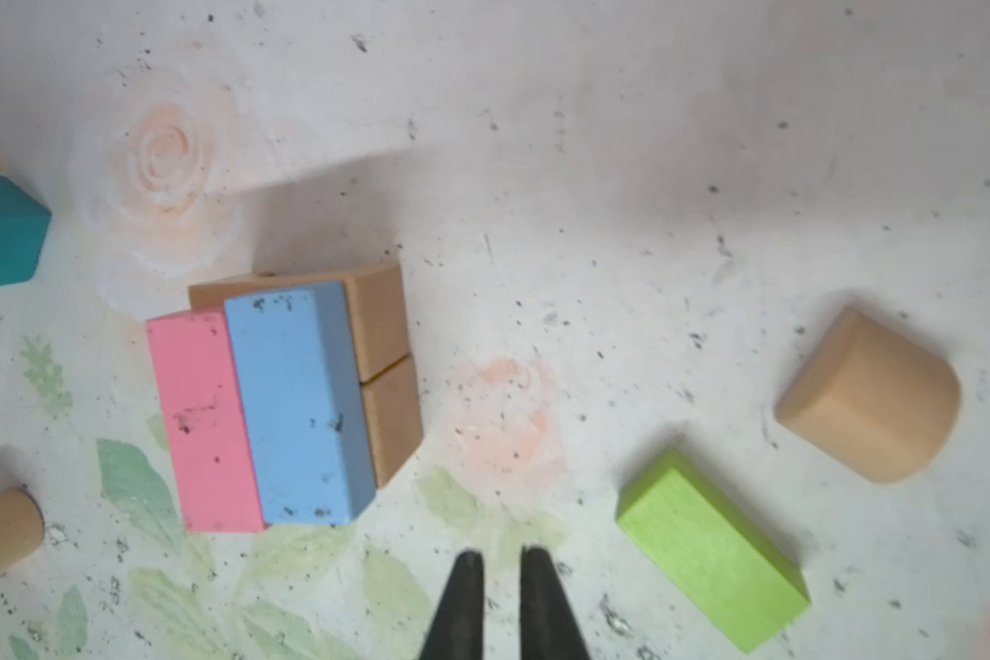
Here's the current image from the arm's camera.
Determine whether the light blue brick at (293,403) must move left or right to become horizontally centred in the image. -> Right
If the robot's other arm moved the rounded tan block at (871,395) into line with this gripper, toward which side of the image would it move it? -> Left
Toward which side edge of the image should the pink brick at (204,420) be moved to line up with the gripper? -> Right
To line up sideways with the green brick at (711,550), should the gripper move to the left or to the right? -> Right
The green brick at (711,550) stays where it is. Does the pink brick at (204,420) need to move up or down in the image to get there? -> Down
